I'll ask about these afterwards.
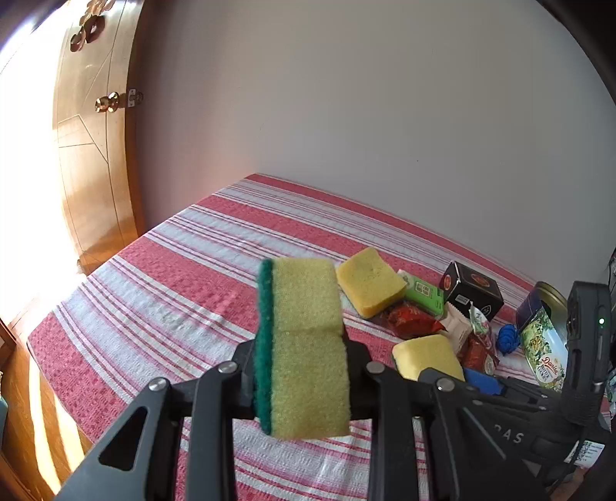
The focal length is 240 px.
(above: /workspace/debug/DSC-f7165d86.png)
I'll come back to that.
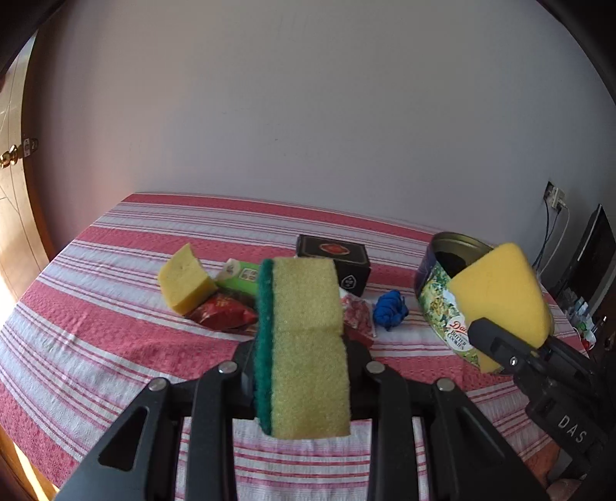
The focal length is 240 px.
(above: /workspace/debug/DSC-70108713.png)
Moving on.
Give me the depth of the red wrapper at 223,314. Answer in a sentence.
The estimated depth of the red wrapper at 223,314 from the camera is 19.0 centimeters.
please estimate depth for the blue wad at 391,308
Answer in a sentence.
In this image, the depth of the blue wad at 391,308 is roughly 23.7 centimeters.
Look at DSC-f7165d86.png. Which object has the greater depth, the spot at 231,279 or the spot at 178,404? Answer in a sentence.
Depth comparison of the spot at 231,279 and the spot at 178,404: the farther is the spot at 231,279.
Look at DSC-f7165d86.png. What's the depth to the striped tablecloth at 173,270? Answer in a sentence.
From where the picture was taken, the striped tablecloth at 173,270 is about 22.8 centimeters away.
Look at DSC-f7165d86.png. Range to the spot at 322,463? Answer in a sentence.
The distance between the lens and the spot at 322,463 is 11.3 centimeters.
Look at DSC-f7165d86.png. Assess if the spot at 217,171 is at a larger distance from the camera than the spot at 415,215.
Yes
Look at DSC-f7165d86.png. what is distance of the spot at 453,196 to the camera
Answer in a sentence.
The spot at 453,196 lies at roughly 40.5 centimeters from the camera.
